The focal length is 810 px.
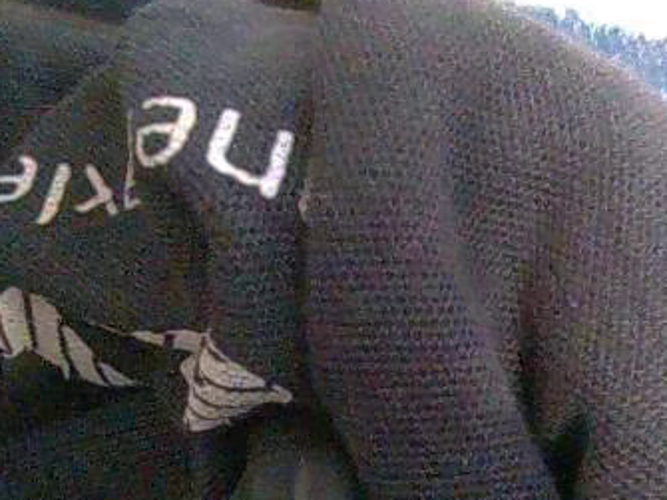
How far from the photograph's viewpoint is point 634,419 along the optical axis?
66 millimetres

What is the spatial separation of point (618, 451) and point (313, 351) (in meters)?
0.028

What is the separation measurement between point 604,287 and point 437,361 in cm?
1.7

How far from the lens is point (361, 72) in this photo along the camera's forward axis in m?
0.074

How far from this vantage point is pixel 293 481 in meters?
0.069

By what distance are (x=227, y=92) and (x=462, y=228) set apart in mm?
25

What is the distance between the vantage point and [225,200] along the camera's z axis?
73 mm

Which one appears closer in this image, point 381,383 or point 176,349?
point 381,383

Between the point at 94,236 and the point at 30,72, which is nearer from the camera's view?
the point at 94,236

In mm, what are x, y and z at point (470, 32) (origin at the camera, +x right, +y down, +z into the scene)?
(13, -20, 78)

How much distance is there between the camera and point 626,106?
0.248 feet

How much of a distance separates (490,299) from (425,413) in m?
0.013

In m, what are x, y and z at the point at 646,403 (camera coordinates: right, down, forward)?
(0.027, 0.013, 0.066)

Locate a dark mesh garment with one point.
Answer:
[494, 261]

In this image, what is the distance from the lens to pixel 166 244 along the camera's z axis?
0.085 m

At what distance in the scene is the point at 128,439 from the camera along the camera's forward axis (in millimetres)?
108

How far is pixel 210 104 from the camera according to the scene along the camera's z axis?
7.8 cm
